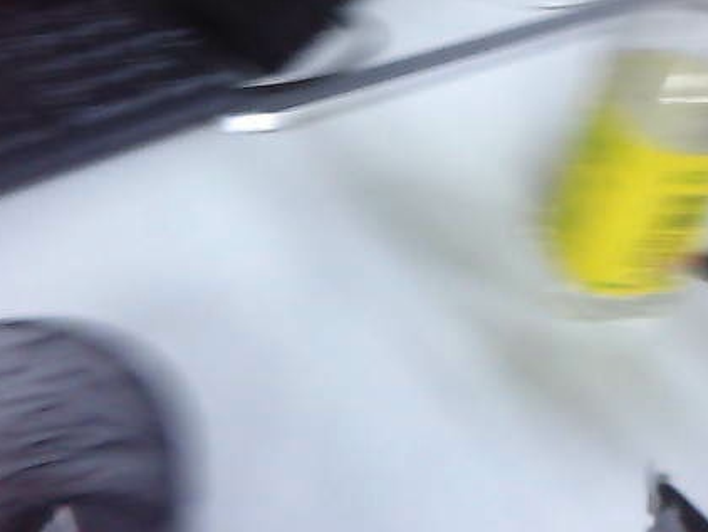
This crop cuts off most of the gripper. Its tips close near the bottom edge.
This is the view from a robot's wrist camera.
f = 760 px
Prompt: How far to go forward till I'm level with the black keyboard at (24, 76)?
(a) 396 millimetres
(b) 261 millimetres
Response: b

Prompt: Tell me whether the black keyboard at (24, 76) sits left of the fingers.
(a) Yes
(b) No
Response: a

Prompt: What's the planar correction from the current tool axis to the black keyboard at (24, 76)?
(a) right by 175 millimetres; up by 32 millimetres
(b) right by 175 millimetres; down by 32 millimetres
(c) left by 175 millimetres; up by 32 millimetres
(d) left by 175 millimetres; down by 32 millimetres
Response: d

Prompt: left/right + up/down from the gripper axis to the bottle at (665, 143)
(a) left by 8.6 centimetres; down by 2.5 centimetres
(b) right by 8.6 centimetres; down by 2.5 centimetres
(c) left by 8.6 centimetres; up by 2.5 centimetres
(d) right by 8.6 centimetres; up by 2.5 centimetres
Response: b

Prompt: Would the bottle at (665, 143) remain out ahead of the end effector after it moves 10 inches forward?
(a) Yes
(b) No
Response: b

